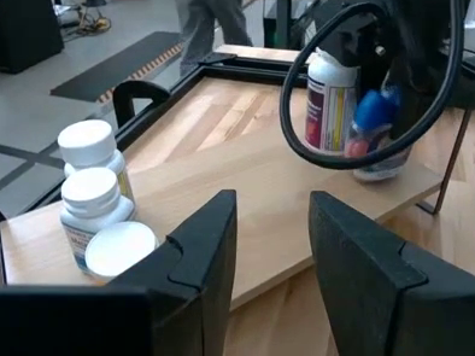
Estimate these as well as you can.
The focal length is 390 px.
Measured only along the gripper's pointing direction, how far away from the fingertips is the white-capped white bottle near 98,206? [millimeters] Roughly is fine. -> 147 mm.
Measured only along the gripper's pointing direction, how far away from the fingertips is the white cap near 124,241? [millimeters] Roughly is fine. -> 125 mm.
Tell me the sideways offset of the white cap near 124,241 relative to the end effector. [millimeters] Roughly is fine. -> Left 90 mm.
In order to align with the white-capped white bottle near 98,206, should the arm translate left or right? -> Left.
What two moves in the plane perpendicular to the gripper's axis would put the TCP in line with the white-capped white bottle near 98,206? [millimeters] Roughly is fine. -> Left 114 mm / down 82 mm.
